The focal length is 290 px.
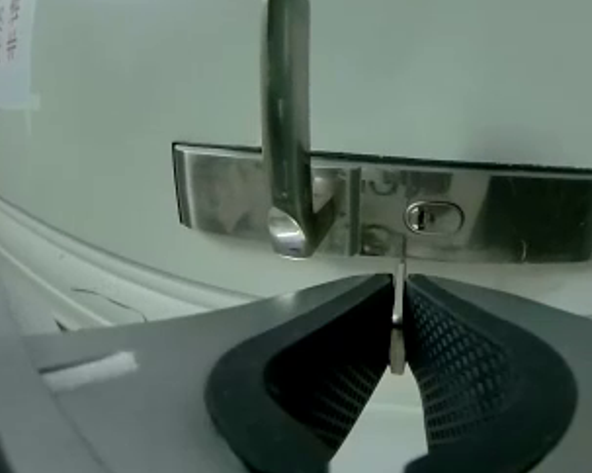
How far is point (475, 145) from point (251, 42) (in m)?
0.158

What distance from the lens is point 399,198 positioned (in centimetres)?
17.4

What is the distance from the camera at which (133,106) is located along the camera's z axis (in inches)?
8.94

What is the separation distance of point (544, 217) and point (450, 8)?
148 millimetres

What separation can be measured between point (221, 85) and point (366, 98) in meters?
0.100

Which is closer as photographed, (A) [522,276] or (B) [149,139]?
(A) [522,276]

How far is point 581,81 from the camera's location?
101 millimetres

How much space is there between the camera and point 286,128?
137 millimetres

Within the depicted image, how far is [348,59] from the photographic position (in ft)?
0.495

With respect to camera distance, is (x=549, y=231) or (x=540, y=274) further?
(x=540, y=274)

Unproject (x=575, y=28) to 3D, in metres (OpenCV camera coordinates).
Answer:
(0.156, -0.113, 0.088)

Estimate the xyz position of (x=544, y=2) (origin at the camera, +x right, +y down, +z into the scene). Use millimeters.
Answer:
(134, -127, 89)

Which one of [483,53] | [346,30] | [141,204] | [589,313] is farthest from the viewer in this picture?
[141,204]

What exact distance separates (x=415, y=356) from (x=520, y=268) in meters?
0.130

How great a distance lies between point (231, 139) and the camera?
0.202m

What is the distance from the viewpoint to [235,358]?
0.071 meters

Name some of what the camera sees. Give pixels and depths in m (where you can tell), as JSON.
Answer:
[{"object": "plate", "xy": [532, 214], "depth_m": 0.148}, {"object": "keyhole", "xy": [432, 217], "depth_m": 0.172}, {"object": "thin metal key", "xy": [399, 309]}]

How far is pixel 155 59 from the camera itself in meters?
0.202
